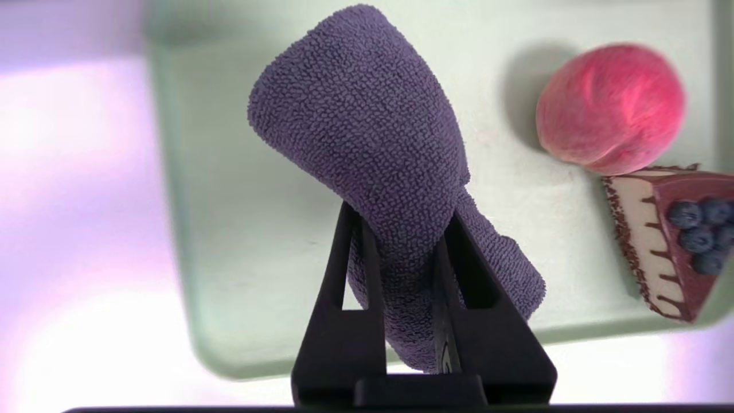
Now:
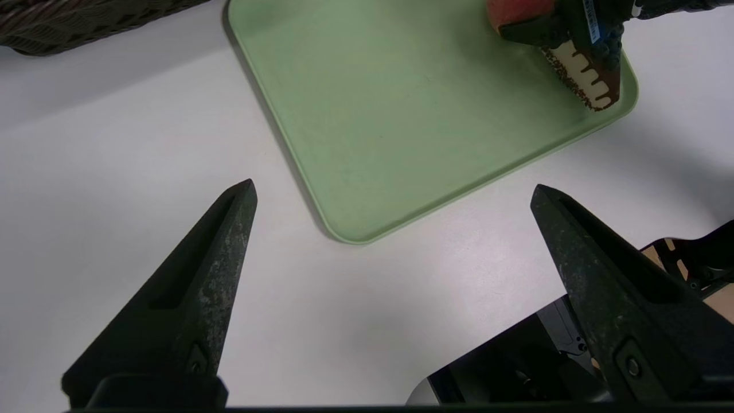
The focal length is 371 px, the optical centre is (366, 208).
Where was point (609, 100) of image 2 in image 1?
[677, 311]
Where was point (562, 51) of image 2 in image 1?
[633, 209]
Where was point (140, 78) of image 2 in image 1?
[17, 66]
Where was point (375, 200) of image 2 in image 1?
[275, 322]
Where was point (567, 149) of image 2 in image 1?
[583, 341]
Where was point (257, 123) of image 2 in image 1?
[152, 171]
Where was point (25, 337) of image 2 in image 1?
out of view
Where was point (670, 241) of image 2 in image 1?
out of view
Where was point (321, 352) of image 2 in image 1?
out of view
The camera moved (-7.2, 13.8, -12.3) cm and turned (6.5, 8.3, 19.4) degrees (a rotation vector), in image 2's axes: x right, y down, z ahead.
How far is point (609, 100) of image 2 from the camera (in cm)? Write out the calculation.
Match in image 1: (677, 311)
Lens distortion: small
Corrected for the turn = (677, 311) rotated by (-6.5, -8.3, -19.4) degrees = (622, 250)
Disparity in y = 250 - 100 = 150 px
Pixels from centre = 250 - 208 = 42 px
Depth = (focal length * move down - pixels from centre * move ahead) / disparity = (371 * 13.8 - 42 * (-12.3)) / 150 = (5119.8 - (-516.6)) / 150 = 5636.4 / 150 = 37.6 cm
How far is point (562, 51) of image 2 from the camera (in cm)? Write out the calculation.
Match in image 1: (633, 209)
Lens distortion: small
Corrected for the turn = (633, 209) rotated by (-6.5, -8.3, -19.4) degrees = (552, 176)
Disparity in y = 176 - 51 = 125 px
Pixels from centre = 176 - 208 = -32 px
Depth = (focal length * move down - pixels from centre * move ahead) / disparity = (371 * 13.8 - (-32) * (-12.3)) / 125 = (5119.8 - 393.6) / 125 = 4726.2 / 125 = 37.8 cm
